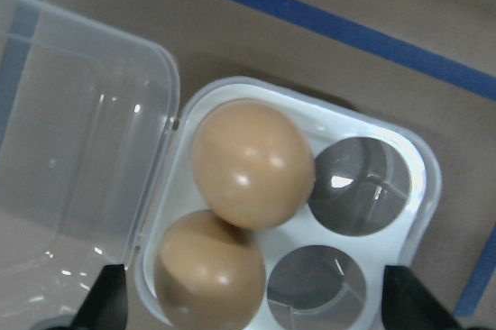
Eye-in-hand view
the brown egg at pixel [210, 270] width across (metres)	0.04
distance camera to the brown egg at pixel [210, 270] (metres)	0.13
